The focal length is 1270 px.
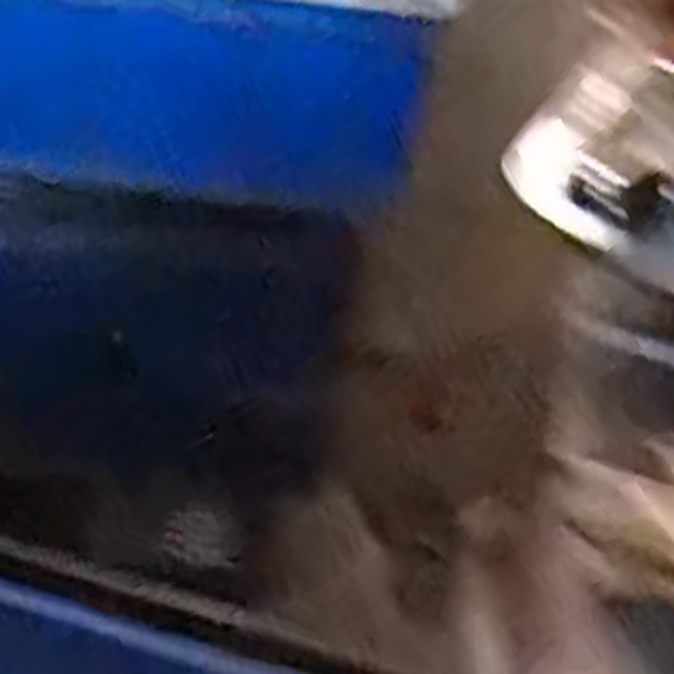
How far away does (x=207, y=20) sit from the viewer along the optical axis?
74.5cm

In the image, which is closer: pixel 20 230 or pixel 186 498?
pixel 20 230

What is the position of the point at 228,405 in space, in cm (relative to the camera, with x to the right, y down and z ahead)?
(-9.2, 5.7, 106.9)

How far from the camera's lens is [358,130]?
2.739ft

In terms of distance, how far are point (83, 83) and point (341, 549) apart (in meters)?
0.525

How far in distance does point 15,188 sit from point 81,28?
0.453 ft

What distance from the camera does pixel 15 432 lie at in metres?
1.019

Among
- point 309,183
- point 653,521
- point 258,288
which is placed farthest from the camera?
point 258,288

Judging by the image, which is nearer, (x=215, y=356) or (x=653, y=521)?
(x=653, y=521)

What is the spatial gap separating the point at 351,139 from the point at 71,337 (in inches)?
10.56

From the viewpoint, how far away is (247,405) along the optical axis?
1076 mm

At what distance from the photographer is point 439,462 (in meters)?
1.186

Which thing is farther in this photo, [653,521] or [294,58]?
[294,58]

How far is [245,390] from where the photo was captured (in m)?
1.062

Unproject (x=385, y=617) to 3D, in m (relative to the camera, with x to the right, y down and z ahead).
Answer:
(0.044, 0.254, 1.145)

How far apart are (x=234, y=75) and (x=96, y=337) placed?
0.865 feet

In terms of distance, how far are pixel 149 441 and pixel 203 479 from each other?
7.5cm

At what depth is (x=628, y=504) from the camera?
0.384 metres

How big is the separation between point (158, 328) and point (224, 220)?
0.129 metres

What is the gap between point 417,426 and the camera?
47.53 inches

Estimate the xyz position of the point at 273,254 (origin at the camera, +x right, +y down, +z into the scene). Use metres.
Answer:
(-0.047, -0.060, 0.929)

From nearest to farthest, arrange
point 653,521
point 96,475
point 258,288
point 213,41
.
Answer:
point 653,521 → point 213,41 → point 258,288 → point 96,475

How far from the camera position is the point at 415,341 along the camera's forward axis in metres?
1.229
